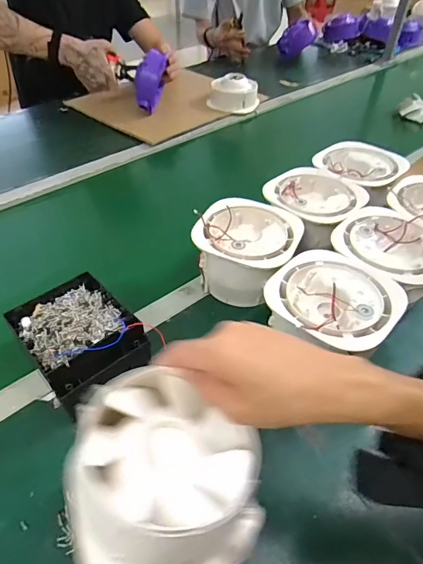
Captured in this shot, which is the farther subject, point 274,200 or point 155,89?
point 155,89

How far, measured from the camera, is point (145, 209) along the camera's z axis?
3.931 ft

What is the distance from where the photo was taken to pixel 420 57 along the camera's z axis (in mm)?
2029

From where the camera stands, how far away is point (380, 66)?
154.5cm

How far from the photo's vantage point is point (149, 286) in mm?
1259

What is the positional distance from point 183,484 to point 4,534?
0.223 meters

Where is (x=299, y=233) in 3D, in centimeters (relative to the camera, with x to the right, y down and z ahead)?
(11.9, -6.6, 53.5)

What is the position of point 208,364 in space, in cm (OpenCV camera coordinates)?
(-0.2, 5.5, 25.3)

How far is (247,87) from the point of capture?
1.086 m

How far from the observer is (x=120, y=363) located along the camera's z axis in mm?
428

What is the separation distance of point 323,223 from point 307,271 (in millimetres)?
107

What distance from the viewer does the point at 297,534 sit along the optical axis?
0.356m

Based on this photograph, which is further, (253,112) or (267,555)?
(253,112)

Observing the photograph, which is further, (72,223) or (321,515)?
(72,223)

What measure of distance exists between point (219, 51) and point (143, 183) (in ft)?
2.452

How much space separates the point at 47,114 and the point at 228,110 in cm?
52.1

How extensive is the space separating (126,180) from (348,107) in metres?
1.064

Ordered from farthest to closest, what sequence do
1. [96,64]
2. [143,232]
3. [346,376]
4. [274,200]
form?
[143,232], [96,64], [274,200], [346,376]

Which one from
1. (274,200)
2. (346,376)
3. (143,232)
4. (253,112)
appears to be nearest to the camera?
(346,376)

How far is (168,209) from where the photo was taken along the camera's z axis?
1.213m

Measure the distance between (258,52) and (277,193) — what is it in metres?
1.543

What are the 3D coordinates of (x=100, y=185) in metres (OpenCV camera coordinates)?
(-0.332, -0.285, 1.131)

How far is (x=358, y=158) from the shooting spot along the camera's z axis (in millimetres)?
720
